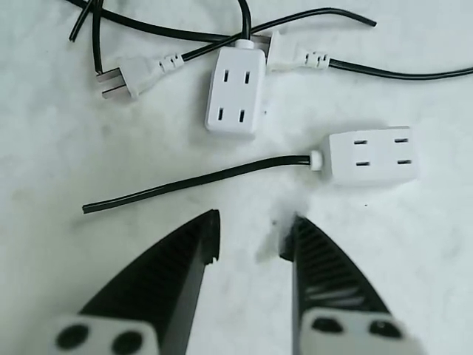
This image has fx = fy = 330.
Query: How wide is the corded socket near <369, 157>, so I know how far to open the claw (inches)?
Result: Side to side, the width of the corded socket near <369, 157> is about 1.2 inches.
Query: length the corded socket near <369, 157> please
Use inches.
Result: At its longest, the corded socket near <369, 157> measures roughly 2.1 inches.
